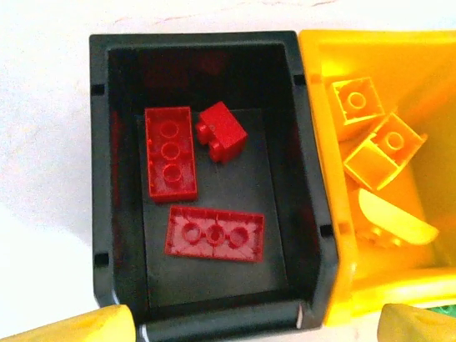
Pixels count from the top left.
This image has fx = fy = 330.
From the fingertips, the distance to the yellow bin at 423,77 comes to 23.5 cm.
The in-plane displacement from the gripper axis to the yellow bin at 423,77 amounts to 12.7 cm to the right and 4.9 cm up.
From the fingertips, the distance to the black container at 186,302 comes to 14.4 cm.
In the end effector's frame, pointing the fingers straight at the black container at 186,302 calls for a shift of 4.7 cm to the left and 8.9 cm down.
